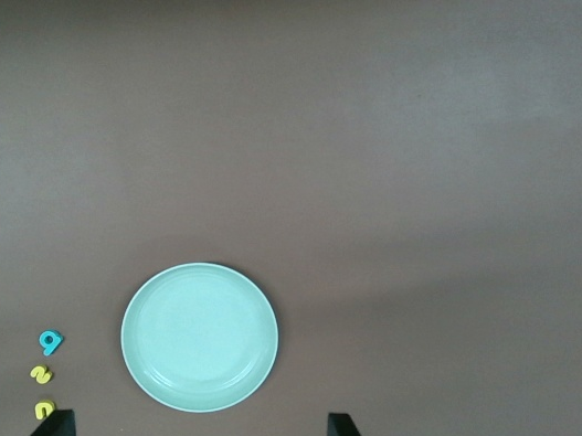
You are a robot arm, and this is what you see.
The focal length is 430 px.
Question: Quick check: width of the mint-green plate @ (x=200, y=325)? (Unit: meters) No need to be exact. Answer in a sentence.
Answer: The estimated width of the mint-green plate @ (x=200, y=325) is 0.20 m.

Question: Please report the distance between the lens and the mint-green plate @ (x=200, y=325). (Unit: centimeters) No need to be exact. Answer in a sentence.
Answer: The distance between the lens and the mint-green plate @ (x=200, y=325) is 56 cm.

